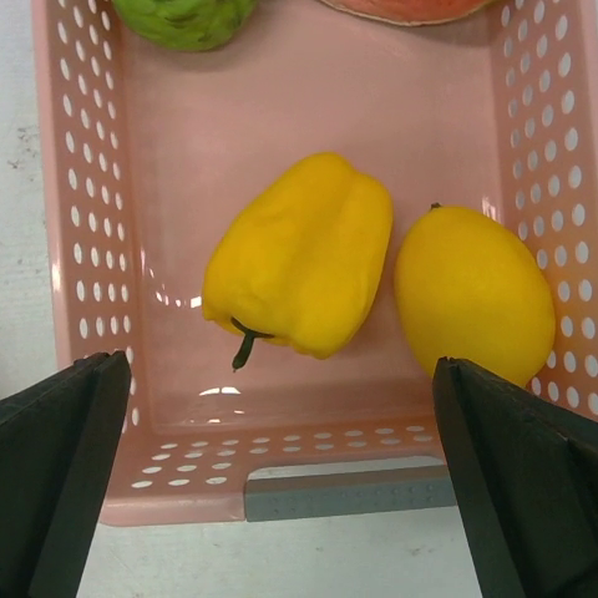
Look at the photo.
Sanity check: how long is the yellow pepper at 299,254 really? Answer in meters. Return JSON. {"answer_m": 0.101}
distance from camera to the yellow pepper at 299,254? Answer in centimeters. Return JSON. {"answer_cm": 21.1}
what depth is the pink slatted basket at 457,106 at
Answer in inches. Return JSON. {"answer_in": 10.9}
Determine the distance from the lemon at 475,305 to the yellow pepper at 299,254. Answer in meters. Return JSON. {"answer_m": 0.072}
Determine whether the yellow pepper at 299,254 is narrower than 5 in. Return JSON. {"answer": true}
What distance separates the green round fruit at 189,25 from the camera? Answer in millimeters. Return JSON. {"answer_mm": 237}
